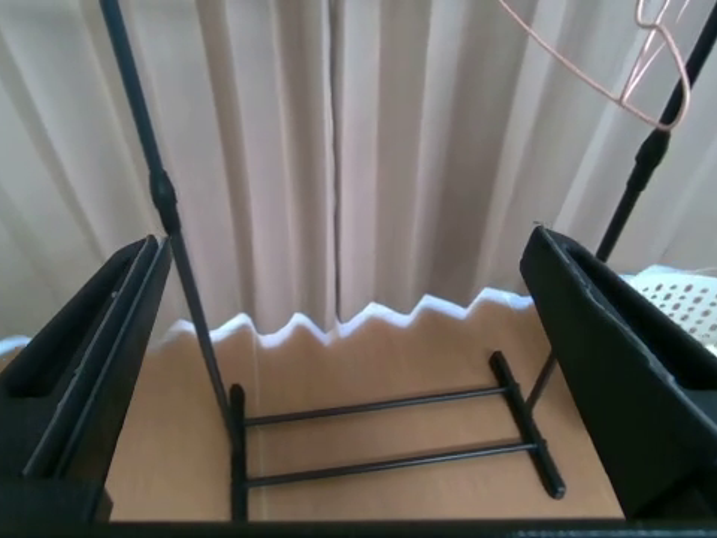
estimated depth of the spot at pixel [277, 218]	121.9 cm
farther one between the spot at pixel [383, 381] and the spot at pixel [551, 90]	the spot at pixel [383, 381]
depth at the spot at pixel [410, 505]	118.5 cm
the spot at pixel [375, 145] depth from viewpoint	114.8 cm
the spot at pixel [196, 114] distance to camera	99.6 cm
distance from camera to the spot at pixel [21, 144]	97.0 cm
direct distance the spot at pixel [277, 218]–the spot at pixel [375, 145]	29.8 cm
